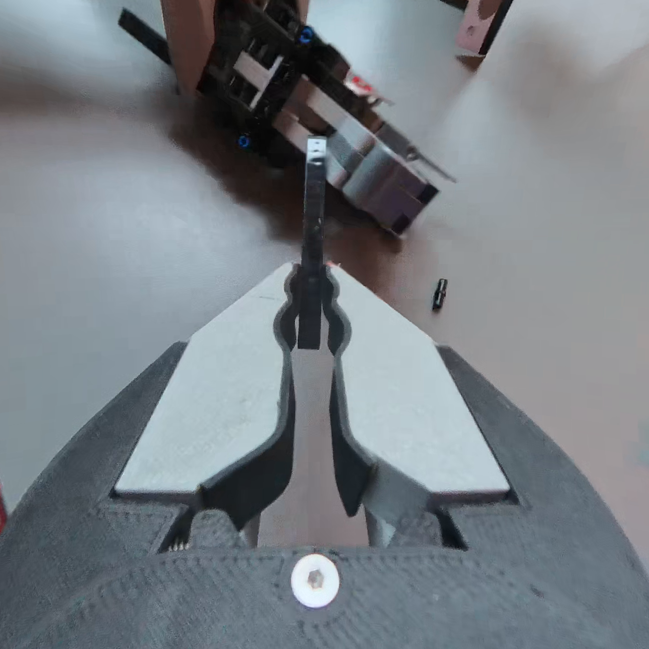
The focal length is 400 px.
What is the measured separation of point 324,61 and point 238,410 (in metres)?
0.159

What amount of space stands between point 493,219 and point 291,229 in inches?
4.63

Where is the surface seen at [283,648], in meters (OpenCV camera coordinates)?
(-0.005, 0.036, 0.046)

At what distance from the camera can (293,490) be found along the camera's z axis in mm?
183

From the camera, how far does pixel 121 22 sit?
185mm

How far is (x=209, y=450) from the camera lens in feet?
0.232

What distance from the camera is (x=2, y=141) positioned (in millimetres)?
214

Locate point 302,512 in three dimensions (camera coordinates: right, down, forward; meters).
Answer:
(-0.010, 0.083, 0.181)

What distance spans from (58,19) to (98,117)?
0.276 ft

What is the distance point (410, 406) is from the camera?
0.081m

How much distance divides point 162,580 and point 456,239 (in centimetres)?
21.5

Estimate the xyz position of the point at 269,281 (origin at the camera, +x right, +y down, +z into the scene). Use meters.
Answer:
(-0.017, -0.013, 0.120)

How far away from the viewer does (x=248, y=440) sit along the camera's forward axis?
0.238 ft

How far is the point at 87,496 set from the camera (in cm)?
6.3

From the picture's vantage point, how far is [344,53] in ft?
0.836

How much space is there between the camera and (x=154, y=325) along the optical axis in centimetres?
19.6
